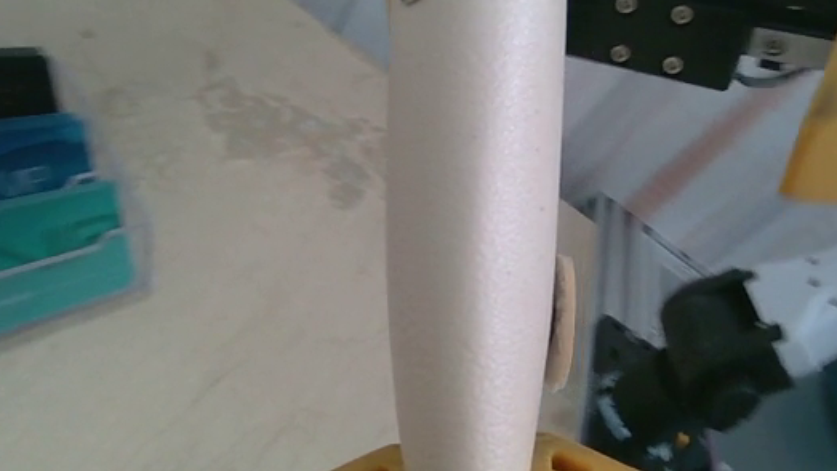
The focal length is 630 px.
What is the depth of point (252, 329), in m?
0.368
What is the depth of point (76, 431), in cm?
28.4
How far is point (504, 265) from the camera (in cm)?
6.1
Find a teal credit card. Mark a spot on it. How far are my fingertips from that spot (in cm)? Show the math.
Where the fingertips would meet: at (464, 467), depth ≈ 9.4 cm
Teal credit card: at (44, 255), depth ≈ 29.2 cm
Ahead = object depth − fingertip depth = 29.2 − 9.4 = 19.8 cm
Right of the fingertips ≈ -19.7 cm
Down from the fingertips ≈ -2.7 cm
Straight-line distance = √(ahead² + right² + down²) = √(19.8² + (-19.7)² + (-2.7)²) = 28.1 cm
